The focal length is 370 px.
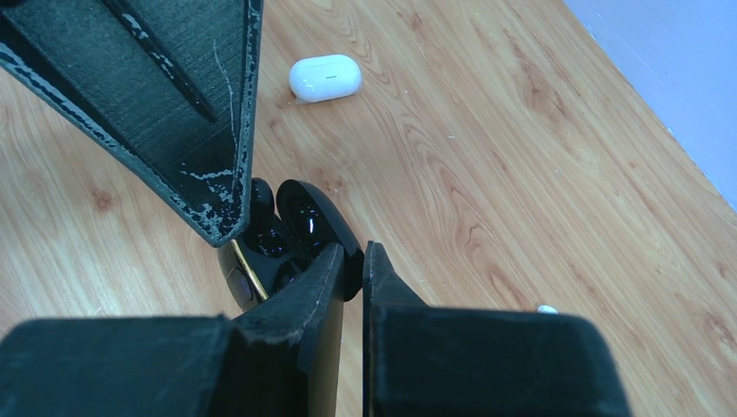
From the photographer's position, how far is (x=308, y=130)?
334mm

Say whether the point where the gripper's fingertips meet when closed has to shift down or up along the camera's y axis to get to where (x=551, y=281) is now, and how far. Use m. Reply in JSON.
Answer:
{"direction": "down", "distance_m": 0.053}

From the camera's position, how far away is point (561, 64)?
0.46 metres

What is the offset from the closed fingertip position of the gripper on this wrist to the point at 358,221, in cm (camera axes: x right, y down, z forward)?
(0.1, -0.5, 16.8)

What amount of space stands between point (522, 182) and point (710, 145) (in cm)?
27.2

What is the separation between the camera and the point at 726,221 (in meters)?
0.45

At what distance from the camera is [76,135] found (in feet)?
0.91

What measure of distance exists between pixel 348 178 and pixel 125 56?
0.814 ft

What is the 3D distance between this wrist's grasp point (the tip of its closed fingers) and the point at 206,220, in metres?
0.06

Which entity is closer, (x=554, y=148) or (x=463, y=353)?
(x=463, y=353)

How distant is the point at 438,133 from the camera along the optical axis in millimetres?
373

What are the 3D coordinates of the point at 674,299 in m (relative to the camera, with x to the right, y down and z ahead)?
(0.323, 0.097, 0.384)

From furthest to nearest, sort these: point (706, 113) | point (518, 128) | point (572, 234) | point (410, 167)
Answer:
1. point (706, 113)
2. point (518, 128)
3. point (572, 234)
4. point (410, 167)

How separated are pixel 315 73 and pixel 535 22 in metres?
0.33

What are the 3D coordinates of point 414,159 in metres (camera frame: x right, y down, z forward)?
(0.048, -0.044, 0.354)

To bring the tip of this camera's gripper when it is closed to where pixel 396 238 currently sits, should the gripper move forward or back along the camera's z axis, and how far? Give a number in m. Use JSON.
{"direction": "forward", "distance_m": 0.172}

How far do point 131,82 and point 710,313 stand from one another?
0.54 metres

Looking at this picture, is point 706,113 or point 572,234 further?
point 706,113

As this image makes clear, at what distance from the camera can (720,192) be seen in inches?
18.15

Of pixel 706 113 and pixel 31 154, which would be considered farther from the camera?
pixel 706 113

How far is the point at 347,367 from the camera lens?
276 mm

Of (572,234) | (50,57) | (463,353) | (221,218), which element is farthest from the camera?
(572,234)

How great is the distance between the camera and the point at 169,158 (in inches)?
3.73

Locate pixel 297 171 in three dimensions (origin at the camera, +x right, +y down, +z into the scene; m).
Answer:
(-0.057, -0.030, 0.317)

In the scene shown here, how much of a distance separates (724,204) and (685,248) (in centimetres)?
10.8

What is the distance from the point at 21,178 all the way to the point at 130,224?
0.259ft

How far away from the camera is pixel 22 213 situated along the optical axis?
25.2cm
